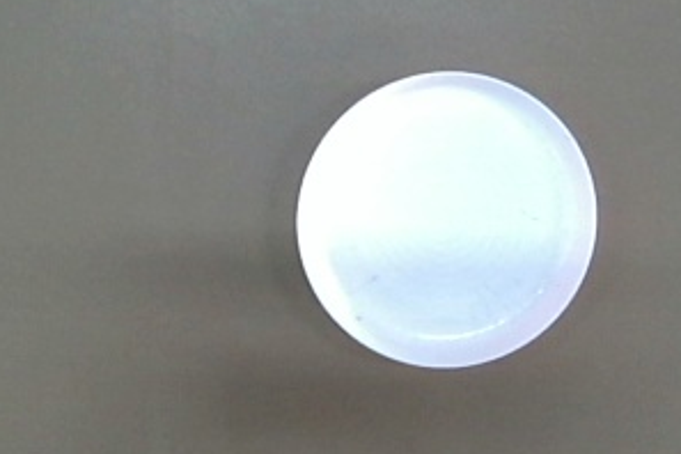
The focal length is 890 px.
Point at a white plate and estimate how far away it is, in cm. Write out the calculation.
Pixel: (445, 209)
Opposite edges: (341, 325), (551, 114)
Size in pixels = sqrt((551 - 341)^2 + (325 - 114)^2) = 298 px
Actual size ≈ 18.4 cm
Depth = focal length * actual size / size in pixels = 890 * 18.4 / 298 = 55.0 cm
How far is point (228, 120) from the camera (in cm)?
55.5
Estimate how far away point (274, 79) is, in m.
0.551
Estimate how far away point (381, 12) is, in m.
0.545
